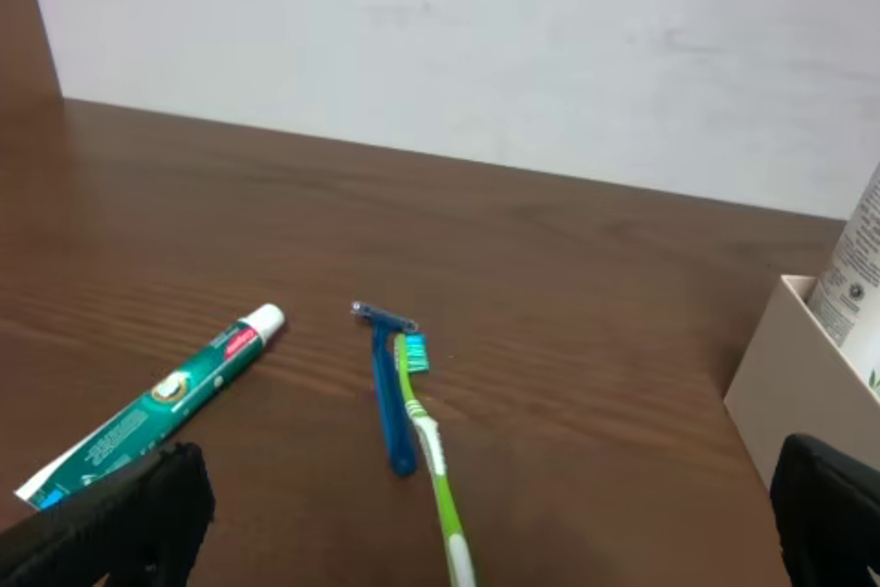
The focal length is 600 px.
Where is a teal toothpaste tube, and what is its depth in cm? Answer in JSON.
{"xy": [145, 422], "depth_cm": 28.3}
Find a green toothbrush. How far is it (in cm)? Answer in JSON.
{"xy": [409, 342], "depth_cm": 35.8}
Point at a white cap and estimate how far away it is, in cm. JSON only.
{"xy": [266, 318], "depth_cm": 34.7}
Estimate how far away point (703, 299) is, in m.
0.450
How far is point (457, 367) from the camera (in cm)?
35.9
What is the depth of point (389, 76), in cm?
58.9
